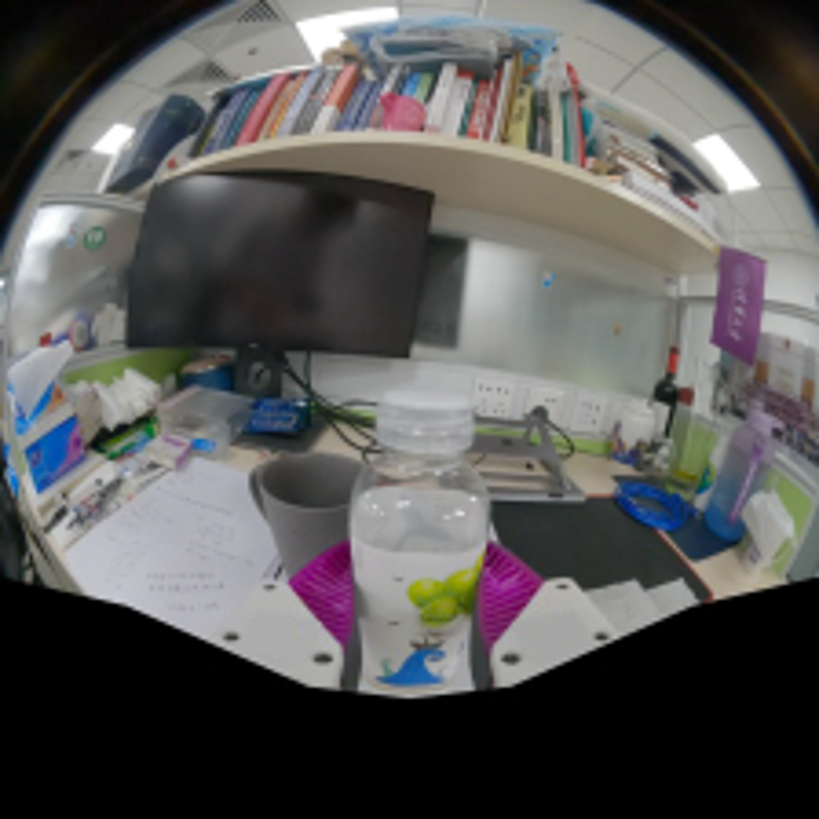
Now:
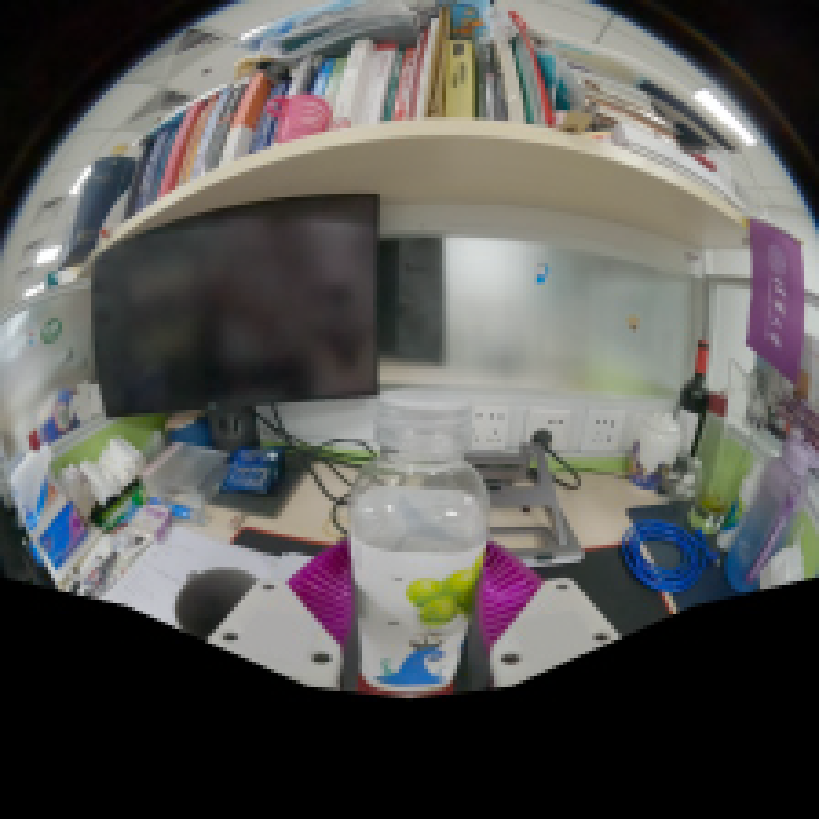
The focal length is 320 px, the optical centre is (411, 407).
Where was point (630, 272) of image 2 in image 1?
[617, 288]
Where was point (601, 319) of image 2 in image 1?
[591, 322]
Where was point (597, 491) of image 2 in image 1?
[585, 464]
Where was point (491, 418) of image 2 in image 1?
[498, 392]
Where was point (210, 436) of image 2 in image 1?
[232, 383]
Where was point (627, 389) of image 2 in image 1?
[608, 383]
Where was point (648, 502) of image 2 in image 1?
[629, 473]
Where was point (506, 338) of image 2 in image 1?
[514, 328]
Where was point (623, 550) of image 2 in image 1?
[617, 499]
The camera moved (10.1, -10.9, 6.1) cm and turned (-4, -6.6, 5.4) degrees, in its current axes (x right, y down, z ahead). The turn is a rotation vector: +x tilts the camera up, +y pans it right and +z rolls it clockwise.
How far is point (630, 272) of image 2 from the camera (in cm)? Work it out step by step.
Same point in image 1: (617, 288)
Lens distortion: too large to triangulate
Depth ≈ 43.6 cm
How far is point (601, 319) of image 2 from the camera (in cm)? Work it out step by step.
Same point in image 1: (591, 322)
Lens distortion: too large to triangulate
Depth ≈ 47.7 cm
